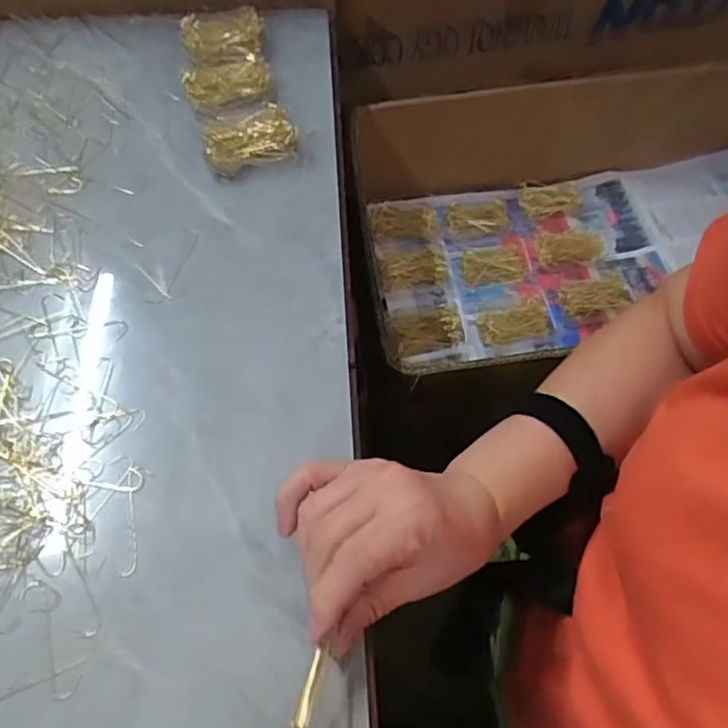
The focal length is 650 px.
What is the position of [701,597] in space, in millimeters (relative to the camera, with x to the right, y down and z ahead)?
(133, 92, 253)

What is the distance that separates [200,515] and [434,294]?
0.401 metres

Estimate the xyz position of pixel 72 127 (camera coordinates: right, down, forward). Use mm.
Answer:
(-250, -203, 558)

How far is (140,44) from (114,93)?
6.6 centimetres

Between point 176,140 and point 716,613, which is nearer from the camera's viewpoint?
point 716,613

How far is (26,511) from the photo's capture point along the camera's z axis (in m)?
0.372

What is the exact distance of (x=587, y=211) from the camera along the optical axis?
76.1 centimetres

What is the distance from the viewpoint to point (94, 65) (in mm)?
601

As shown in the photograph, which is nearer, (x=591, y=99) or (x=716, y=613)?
(x=716, y=613)

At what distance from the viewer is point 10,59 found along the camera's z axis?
61.8 centimetres

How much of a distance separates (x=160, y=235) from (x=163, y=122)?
13.7 cm

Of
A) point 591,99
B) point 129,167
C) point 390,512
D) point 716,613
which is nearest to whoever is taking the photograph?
point 716,613

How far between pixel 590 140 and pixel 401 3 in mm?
333

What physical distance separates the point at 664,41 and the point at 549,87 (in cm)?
23.2

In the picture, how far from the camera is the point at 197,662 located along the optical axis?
327mm

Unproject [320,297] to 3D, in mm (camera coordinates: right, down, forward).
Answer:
(-30, -47, 452)

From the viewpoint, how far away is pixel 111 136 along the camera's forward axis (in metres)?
0.552

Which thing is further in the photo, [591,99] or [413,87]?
[413,87]

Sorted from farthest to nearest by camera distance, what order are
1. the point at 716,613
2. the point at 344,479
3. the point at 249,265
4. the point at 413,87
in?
1. the point at 413,87
2. the point at 249,265
3. the point at 344,479
4. the point at 716,613

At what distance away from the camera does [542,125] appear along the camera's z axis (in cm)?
74.0

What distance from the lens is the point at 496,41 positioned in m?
0.732

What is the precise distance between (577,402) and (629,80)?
0.472m

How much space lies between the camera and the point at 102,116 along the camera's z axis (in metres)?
0.567
